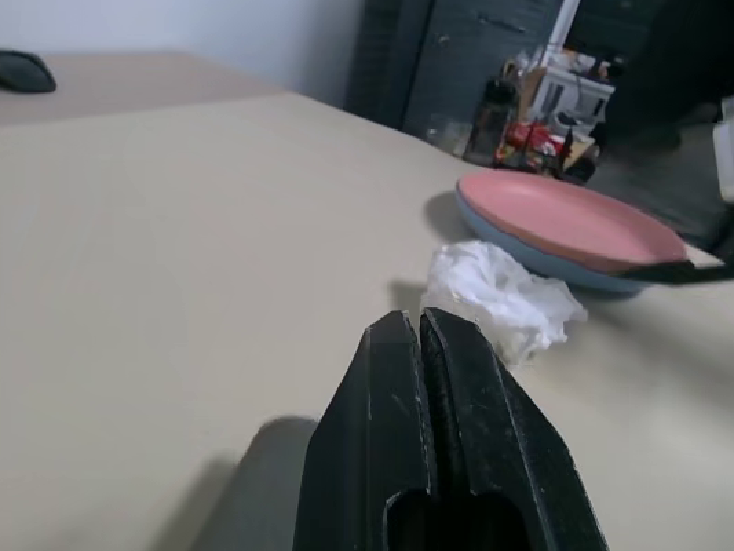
Relative to the camera, is the spot at [442, 153] farther off than the spot at [584, 497]? True or false?
Answer:
true
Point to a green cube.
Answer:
not visible
What depth does the camera see the light blue plate at? I need it in millimeters.
Answer:
387
